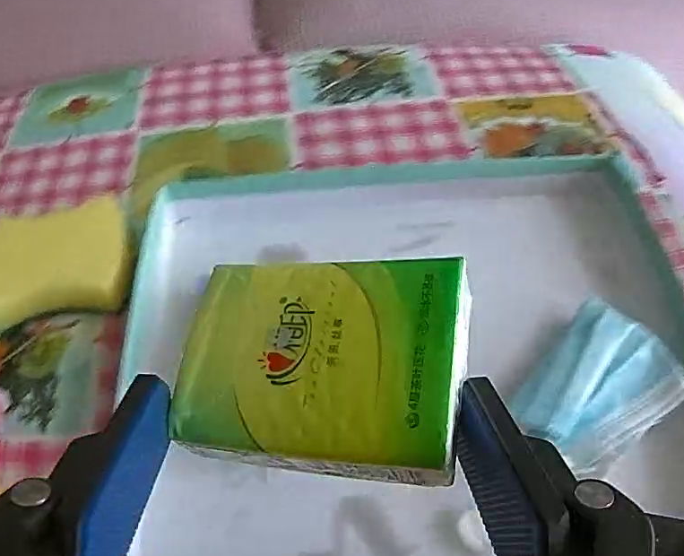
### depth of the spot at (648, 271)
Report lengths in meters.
The spot at (648, 271) sits about 0.292 m away.

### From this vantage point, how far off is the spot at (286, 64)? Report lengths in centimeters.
I'd estimate 44.9 cm.

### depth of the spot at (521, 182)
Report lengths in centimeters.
Roughly 33.7 cm from the viewpoint.

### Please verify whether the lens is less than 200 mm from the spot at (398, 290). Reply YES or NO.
YES.

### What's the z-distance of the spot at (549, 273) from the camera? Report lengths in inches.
The camera is 12.1 in from the spot at (549, 273).

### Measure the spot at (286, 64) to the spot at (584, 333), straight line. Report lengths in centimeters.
It's about 33.0 cm.

